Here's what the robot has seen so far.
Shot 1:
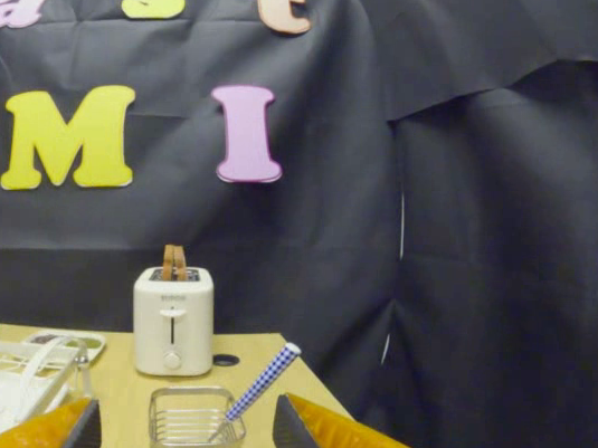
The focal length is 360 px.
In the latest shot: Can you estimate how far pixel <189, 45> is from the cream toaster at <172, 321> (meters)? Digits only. 0.867
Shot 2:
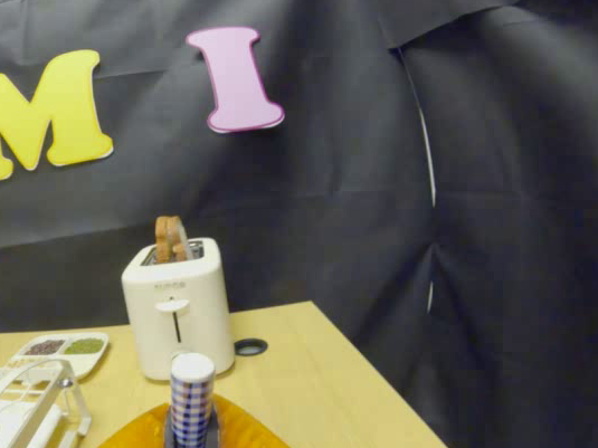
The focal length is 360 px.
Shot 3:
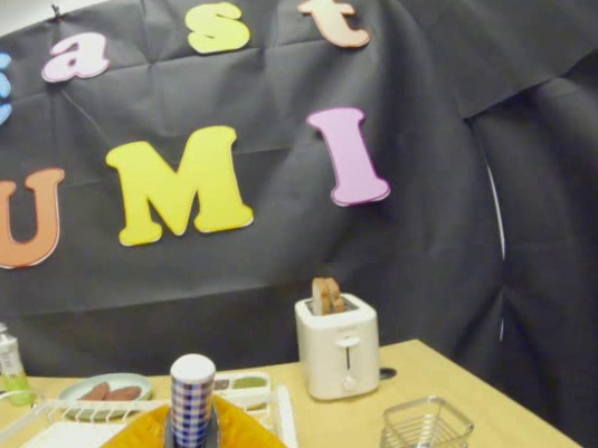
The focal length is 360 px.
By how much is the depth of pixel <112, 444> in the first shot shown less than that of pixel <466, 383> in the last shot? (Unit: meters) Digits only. 0.270
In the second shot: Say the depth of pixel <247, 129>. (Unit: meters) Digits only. 0.767
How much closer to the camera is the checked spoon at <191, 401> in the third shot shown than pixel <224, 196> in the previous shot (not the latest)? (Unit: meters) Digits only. 0.669
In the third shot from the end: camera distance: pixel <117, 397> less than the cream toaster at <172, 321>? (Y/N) Y
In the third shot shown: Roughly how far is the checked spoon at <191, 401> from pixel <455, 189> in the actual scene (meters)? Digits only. 1.063
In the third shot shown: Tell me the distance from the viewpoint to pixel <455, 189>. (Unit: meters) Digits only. 1.007
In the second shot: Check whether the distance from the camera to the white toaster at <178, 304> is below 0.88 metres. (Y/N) Y
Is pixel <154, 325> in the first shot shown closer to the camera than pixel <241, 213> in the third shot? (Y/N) Y
